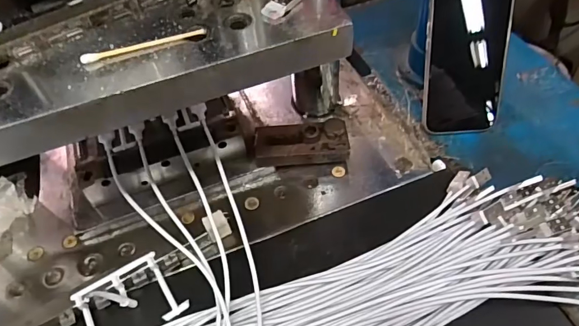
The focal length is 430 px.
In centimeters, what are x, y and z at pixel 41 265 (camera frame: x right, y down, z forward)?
(-21.9, 9.1, 38.0)

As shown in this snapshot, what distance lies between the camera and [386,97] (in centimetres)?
47.7

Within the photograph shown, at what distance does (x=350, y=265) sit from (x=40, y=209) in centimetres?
29.7

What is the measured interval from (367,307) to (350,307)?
0.013 m

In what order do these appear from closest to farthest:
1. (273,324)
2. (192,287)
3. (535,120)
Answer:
(273,324) → (192,287) → (535,120)

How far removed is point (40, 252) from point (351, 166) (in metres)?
0.297

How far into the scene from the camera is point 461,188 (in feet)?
1.256

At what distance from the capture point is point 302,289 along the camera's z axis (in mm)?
333

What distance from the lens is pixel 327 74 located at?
43.7cm

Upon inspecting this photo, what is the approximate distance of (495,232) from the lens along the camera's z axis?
33.8cm

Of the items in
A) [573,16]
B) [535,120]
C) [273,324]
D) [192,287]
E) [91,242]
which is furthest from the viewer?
[573,16]

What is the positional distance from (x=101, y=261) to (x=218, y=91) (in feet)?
0.736

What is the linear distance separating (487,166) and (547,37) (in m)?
1.261

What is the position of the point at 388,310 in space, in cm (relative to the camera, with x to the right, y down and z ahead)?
(7.4, 11.0, 31.4)

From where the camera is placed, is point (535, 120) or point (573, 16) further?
point (573, 16)

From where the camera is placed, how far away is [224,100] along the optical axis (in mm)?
423

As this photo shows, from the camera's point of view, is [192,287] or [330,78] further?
[330,78]

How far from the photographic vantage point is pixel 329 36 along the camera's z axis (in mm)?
248

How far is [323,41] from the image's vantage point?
0.249 meters

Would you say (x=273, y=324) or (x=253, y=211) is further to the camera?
(x=253, y=211)

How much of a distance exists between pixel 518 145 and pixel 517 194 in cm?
7.3

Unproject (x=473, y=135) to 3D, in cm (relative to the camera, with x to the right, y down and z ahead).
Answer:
(18.6, -2.8, 43.1)

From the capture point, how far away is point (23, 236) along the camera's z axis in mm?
398
